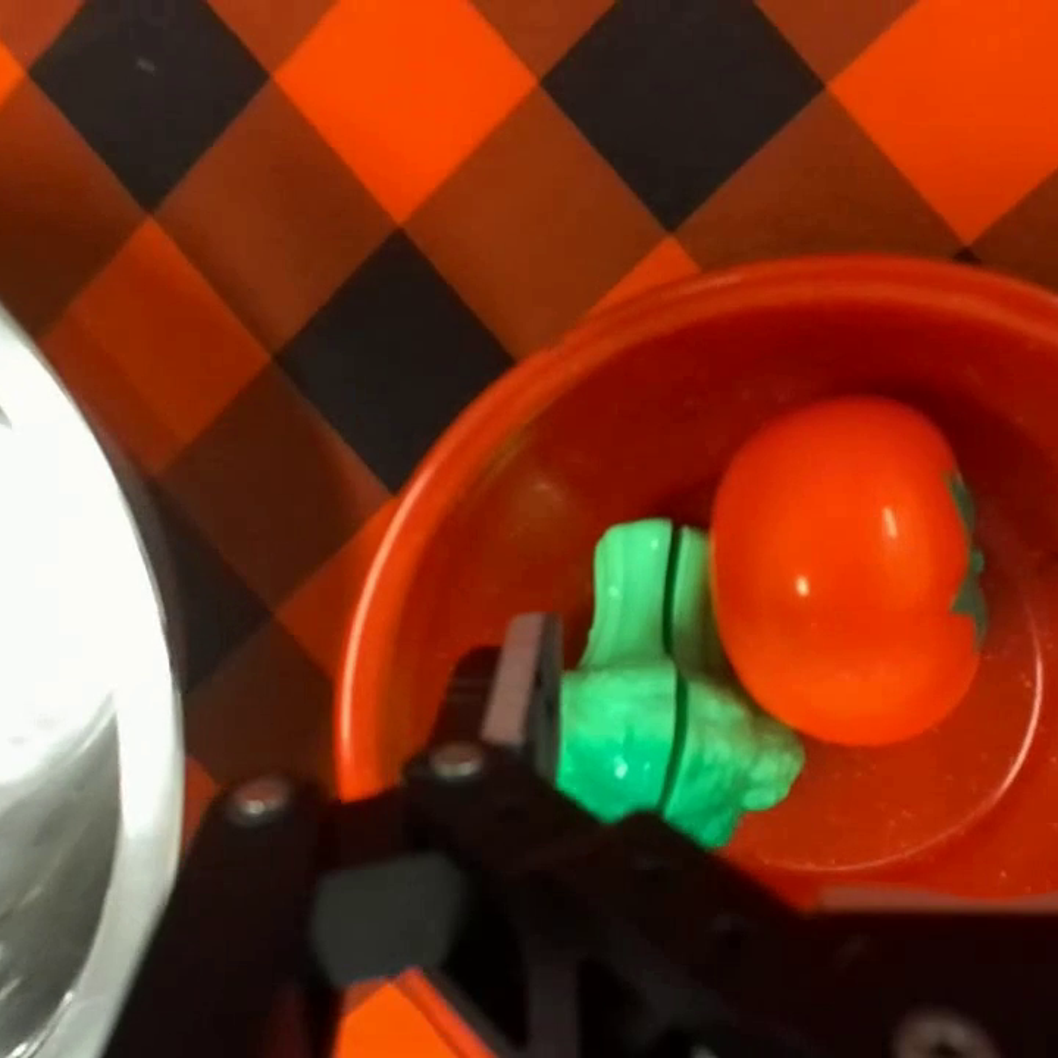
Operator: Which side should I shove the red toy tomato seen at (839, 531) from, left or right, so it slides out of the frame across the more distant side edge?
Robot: right
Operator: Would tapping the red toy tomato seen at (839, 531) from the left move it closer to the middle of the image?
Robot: no
